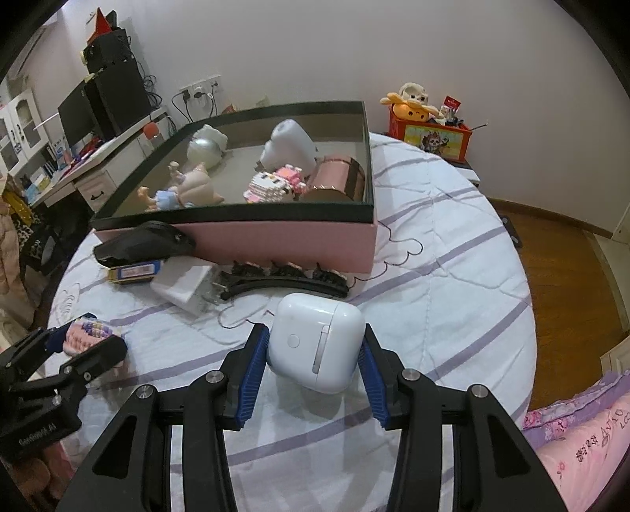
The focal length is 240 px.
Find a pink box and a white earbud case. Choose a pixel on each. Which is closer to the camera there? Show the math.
Pink box: at (275, 240), depth ≈ 15.5 cm
White earbud case: at (315, 342), depth ≈ 9.8 cm
Depths: 9.8 < 15.5
Answer: white earbud case
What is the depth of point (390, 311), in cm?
14.6
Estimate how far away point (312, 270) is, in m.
0.172
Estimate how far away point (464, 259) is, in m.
0.161
